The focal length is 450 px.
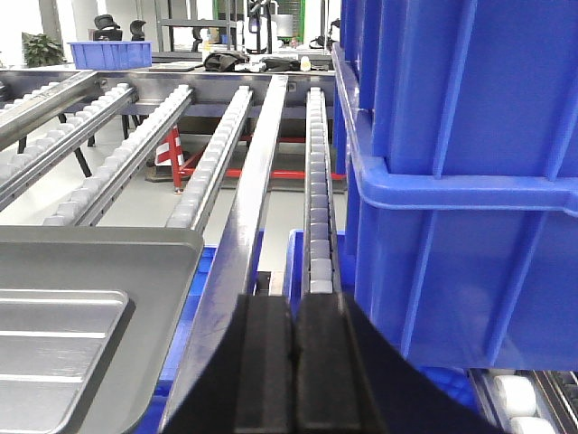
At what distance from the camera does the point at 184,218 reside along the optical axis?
0.556 m

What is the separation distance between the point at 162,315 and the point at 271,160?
1.226 ft

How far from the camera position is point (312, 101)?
1.078 meters

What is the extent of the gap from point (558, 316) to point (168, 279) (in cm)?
31.4

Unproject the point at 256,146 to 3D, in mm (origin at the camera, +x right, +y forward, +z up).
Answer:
(-54, 738, 91)

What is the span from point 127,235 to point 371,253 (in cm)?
27.4

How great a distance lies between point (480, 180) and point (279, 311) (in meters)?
0.203

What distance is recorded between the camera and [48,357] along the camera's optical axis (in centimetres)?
34.0

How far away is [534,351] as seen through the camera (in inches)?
13.14

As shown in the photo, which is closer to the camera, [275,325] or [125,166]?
[275,325]

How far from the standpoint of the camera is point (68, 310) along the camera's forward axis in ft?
1.271

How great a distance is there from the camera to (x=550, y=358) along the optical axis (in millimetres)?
336

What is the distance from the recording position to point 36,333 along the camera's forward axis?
0.365 metres

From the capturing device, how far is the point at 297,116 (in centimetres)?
117.8

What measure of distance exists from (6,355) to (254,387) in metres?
0.344

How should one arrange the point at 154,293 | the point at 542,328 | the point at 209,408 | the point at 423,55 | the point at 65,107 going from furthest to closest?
the point at 65,107
the point at 154,293
the point at 542,328
the point at 423,55
the point at 209,408

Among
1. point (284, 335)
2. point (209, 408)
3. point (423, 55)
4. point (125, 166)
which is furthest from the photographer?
point (125, 166)

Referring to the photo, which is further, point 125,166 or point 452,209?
point 125,166

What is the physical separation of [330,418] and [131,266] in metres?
0.393

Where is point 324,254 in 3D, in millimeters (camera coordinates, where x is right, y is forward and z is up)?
(41, 498, -59)

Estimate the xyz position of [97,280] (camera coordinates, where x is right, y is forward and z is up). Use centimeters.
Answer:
(-17.8, 41.7, -7.4)

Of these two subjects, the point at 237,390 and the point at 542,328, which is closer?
the point at 237,390

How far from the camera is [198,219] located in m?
0.569
